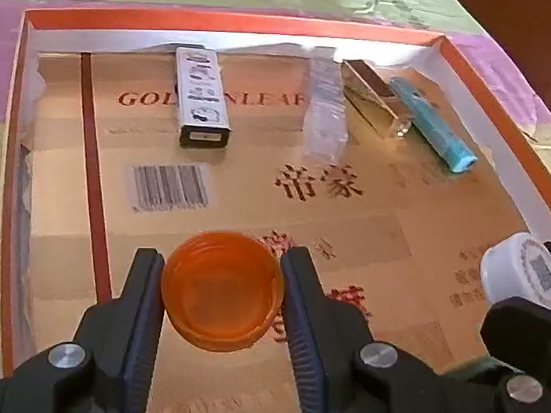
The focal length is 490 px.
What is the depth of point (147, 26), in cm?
28.5
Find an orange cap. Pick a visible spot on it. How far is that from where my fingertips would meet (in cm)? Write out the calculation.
Where the fingertips would meet: pixel (224, 264), depth ≈ 13.1 cm
Orange cap: pixel (222, 282), depth ≈ 11.4 cm
Ahead = object depth - fingertip depth = 11.4 - 13.1 = -1.7 cm
Right of the fingertips ≈ 0.0 cm
Down from the fingertips ≈ 0.0 cm
Total distance = sqrt(ahead^2 + right^2 + down^2) = sqrt((-1.7)^2 + 0.0^2 + 0.0^2) = 1.7 cm
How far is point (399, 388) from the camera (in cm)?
6.8
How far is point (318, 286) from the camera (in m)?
0.101
